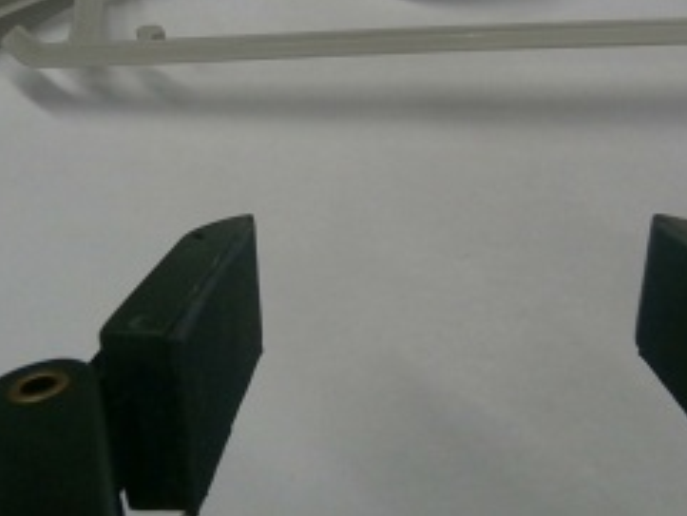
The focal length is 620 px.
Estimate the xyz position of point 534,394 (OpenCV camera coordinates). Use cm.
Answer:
(5.2, 3.7, 16.5)

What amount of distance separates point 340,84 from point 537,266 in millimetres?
98

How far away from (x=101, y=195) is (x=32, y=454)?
170mm

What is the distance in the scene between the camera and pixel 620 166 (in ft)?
0.627

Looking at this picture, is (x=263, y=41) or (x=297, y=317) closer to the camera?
(x=297, y=317)

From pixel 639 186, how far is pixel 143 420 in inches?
6.59

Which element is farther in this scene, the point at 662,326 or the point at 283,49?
the point at 283,49

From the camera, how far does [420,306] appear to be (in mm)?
181

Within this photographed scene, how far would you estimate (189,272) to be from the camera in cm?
8.4

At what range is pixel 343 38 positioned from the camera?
7.79 inches

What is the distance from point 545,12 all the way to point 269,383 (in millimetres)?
168

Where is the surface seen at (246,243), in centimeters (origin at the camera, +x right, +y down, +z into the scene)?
(-1.4, -0.2, 9.4)

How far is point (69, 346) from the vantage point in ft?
0.636

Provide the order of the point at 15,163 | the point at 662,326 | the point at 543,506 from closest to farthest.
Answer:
the point at 662,326 < the point at 543,506 < the point at 15,163

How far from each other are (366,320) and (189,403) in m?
0.112

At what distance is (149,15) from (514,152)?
161 millimetres

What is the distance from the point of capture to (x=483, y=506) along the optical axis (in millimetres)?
155

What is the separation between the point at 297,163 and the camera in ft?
0.692

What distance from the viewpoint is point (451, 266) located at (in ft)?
0.608

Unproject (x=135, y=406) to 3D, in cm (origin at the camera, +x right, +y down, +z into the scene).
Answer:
(-2.3, 1.7, 7.3)

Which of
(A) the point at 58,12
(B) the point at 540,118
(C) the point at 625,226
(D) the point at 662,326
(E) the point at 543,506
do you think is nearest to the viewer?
(D) the point at 662,326

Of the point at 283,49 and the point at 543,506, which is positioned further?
the point at 283,49

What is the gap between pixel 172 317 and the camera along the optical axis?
0.239 ft
